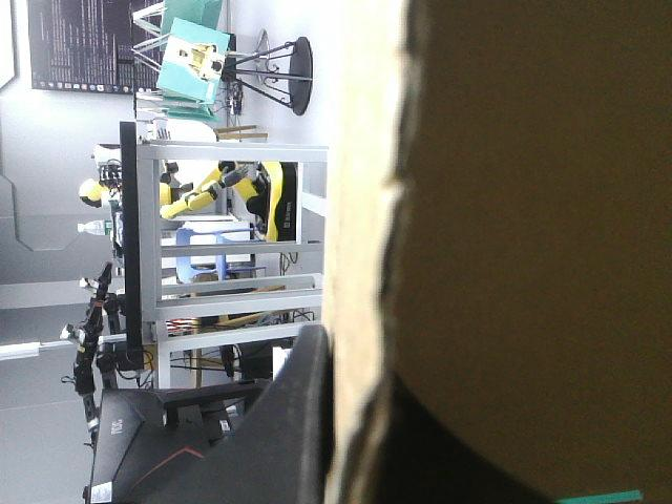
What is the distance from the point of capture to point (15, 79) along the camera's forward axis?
4684 millimetres

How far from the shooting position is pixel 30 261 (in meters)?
4.99

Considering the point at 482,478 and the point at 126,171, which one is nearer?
the point at 482,478

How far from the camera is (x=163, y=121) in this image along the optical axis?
133.33 inches

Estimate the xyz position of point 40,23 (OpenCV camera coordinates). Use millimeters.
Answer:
(-2596, -1807, 4677)

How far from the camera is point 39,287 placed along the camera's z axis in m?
4.93

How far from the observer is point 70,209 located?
16.603ft

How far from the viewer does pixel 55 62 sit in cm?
478.2

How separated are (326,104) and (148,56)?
114.9 cm

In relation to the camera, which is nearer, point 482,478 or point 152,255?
point 482,478

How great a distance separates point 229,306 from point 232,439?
1921 millimetres

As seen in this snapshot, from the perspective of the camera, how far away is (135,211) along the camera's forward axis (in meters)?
1.68

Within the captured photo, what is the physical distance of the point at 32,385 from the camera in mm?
3762

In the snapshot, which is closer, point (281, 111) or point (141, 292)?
point (141, 292)

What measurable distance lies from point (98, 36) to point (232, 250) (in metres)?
3.05

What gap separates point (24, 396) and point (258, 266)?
6.049 ft

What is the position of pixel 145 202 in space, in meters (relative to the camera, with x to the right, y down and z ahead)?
(-0.613, -0.079, 1.717)
